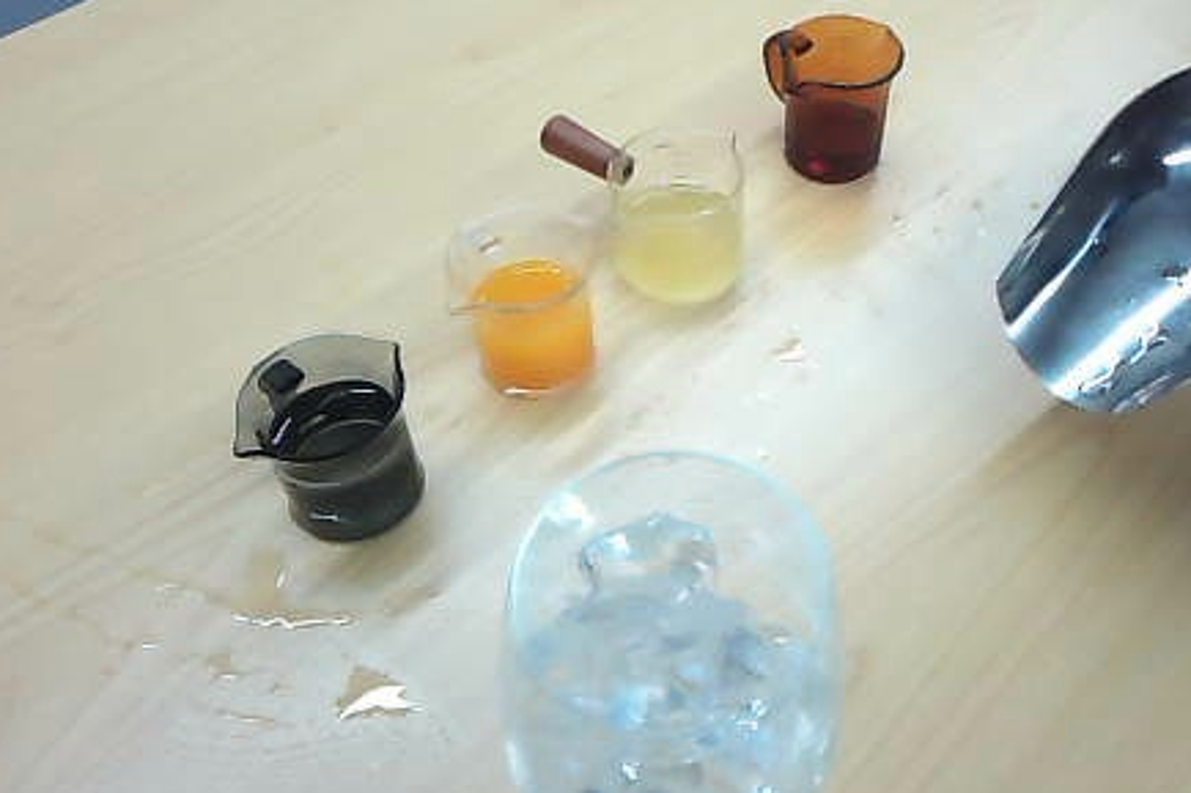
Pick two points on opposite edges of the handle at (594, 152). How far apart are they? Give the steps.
Physical span ≈ 4.7 cm
Opposite edges: (543, 127), (631, 171)
Span in pixels = √((631 - 543)² + (171 - 127)²) = 98 px
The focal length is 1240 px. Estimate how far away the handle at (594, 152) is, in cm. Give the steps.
Depth = focal length · physical span / span in pixels = 1240 · 4.7 / 98 = 59.5 cm
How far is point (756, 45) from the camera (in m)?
0.697
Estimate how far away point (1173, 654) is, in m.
0.461
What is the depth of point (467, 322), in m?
0.561
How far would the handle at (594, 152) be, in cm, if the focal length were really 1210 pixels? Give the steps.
Depth = focal length · physical span / span in pixels = 1210 · 4.7 / 98 = 58.0 cm
